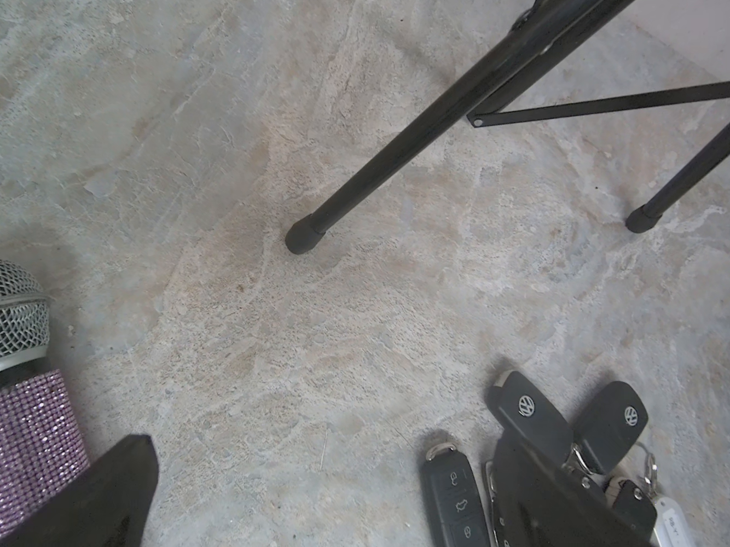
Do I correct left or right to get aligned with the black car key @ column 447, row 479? right
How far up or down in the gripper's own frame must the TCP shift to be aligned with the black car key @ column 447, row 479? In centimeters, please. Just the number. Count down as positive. 12.9
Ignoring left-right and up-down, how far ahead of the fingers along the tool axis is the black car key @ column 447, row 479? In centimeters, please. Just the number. 7.2
